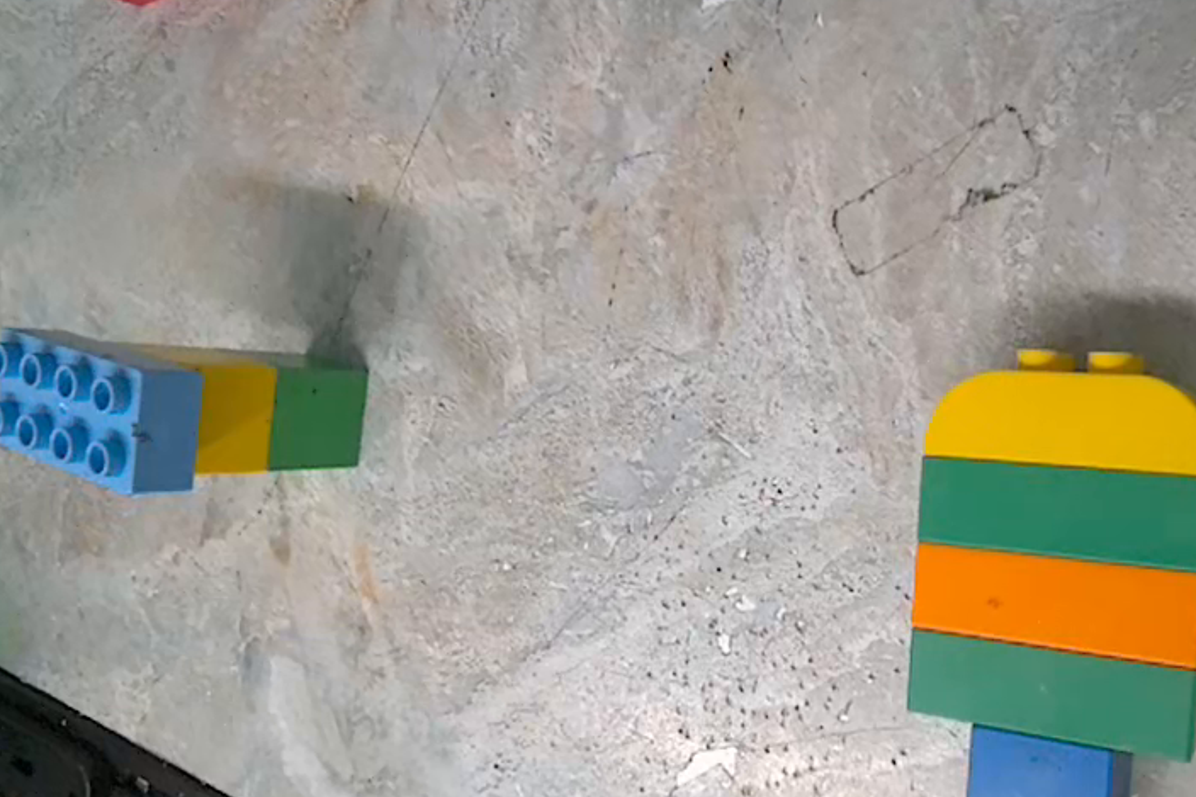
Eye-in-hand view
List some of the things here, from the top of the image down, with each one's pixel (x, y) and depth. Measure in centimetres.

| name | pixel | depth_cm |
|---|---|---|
| yellow toy block | [238, 398] | 34.6 |
| green toy block | [316, 417] | 37.8 |

